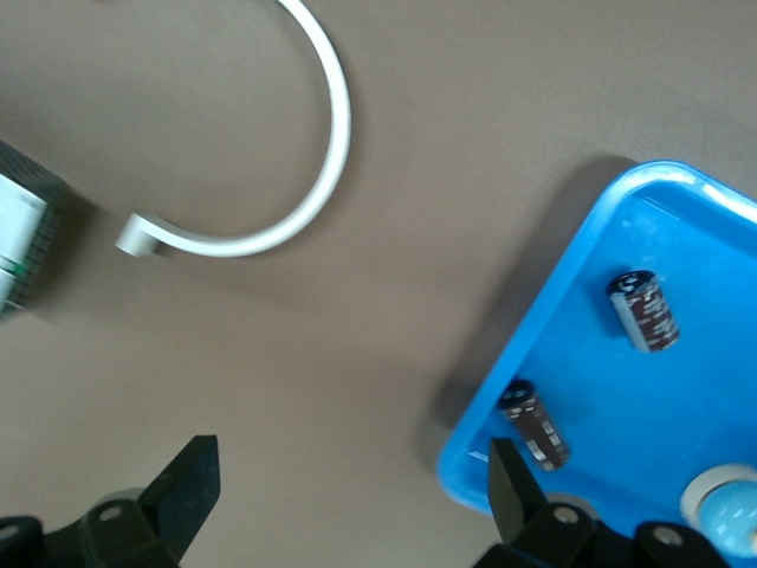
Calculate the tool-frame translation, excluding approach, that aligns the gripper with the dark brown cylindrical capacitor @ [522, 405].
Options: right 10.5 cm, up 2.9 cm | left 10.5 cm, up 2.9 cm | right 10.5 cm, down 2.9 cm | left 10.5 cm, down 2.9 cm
right 10.5 cm, down 2.9 cm
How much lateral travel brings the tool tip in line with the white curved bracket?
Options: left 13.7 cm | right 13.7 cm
left 13.7 cm
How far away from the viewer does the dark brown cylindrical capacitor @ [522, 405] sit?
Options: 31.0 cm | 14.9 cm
31.0 cm
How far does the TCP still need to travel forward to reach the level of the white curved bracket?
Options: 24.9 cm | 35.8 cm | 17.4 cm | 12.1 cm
12.1 cm
